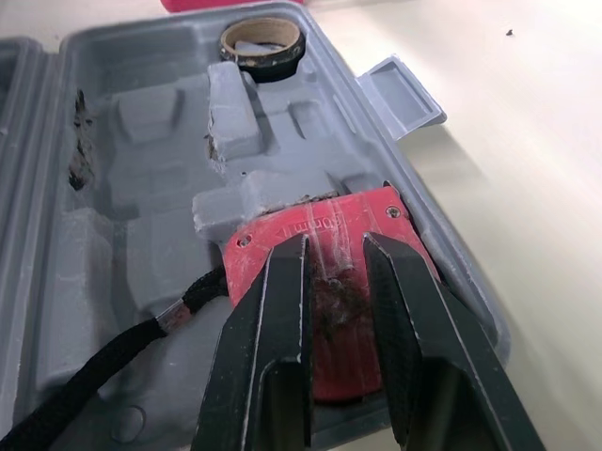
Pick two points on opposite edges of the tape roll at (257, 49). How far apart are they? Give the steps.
Actual size ≈ 4.1 cm
Opposite edges: (220, 49), (304, 49)
Apparent size = 304 − 220 = 84 px
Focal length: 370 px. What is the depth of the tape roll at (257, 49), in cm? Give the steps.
Distance = focal length × actual size / apparent size = 370 × 4.1 / 84 = 18.1 cm
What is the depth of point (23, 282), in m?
0.103
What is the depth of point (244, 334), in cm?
6.3
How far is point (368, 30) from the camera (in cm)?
23.5
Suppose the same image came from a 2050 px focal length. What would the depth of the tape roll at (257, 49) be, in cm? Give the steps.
Distance = focal length × actual size / apparent size = 2050 × 4.1 / 84 = 100.1 cm
